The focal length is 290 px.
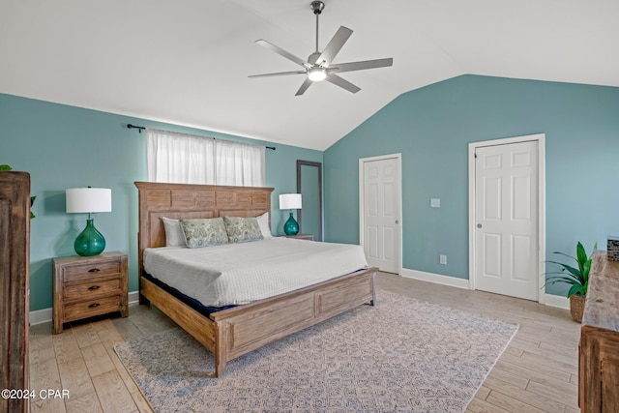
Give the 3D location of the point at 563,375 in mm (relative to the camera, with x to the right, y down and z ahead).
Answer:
(1832, 1221, 2090)

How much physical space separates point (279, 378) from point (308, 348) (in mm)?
470

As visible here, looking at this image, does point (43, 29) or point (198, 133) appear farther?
point (198, 133)

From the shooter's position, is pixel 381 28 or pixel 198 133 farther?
pixel 198 133

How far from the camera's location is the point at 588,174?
10.5 ft

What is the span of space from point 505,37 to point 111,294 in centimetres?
467

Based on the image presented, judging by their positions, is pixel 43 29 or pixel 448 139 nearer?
pixel 43 29

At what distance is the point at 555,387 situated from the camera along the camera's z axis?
1973mm

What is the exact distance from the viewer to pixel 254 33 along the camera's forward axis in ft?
9.85

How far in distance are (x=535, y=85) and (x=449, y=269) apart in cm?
266

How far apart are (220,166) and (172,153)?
730mm

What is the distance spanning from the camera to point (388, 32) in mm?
3076

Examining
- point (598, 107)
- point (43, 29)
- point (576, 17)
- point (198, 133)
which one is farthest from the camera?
point (198, 133)

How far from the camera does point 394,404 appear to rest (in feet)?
5.93

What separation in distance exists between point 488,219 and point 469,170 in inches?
28.6

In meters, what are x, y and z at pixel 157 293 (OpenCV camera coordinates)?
(-1.61, 0.92, 3.07)

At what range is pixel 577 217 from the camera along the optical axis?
10.8ft

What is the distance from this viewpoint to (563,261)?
3.38 metres

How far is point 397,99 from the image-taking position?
499 cm

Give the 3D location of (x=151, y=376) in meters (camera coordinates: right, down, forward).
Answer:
(-1.15, 1.24, 2.11)

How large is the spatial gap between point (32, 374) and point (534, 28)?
185 inches

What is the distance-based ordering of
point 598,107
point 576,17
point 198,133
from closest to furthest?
point 576,17 → point 598,107 → point 198,133

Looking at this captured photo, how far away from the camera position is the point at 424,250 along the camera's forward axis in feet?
15.3
